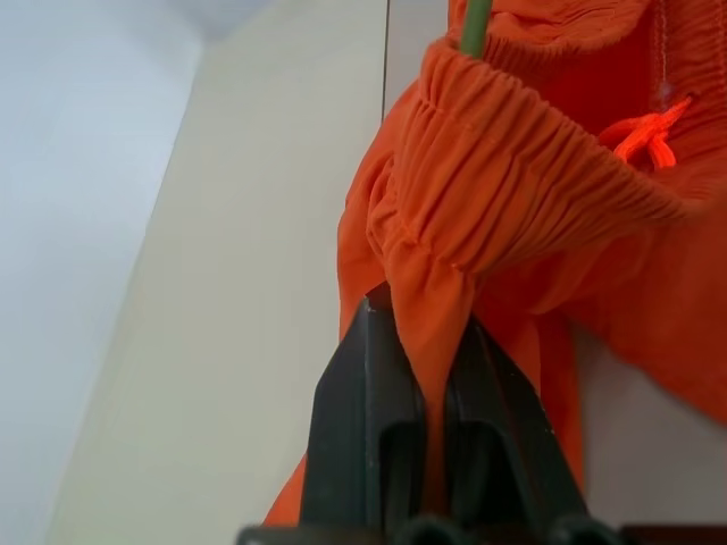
Q: Does the gap between the lens and the point at <336, 424> exceed 10 cm?
A) No
B) Yes
A: A
Q: Which has the larger distance to the camera, the point at <358, 268> or the point at <404, 133>?
A) the point at <358, 268>
B) the point at <404, 133>
A: A
Q: Depth check: which is nearer the camera, the point at <686, 251> or the point at <465, 246>?
A) the point at <465, 246>
B) the point at <686, 251>
A: A
